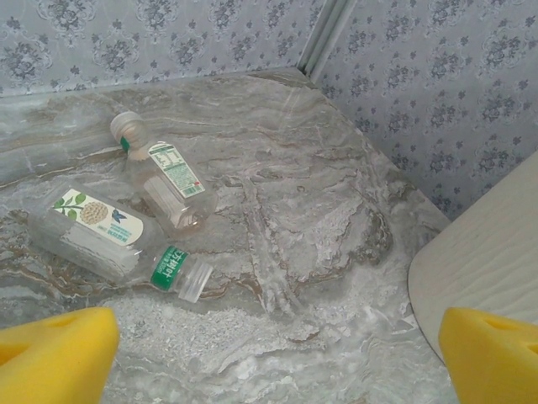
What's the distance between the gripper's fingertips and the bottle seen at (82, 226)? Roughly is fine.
~252 millimeters

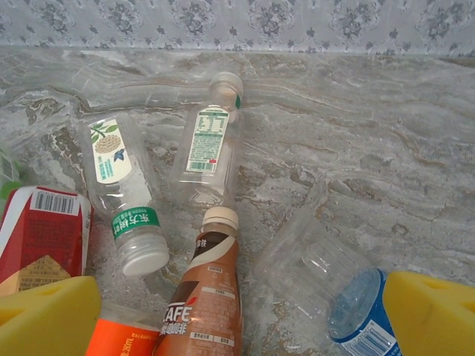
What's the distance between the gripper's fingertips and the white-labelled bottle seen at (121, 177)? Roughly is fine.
~194 millimeters

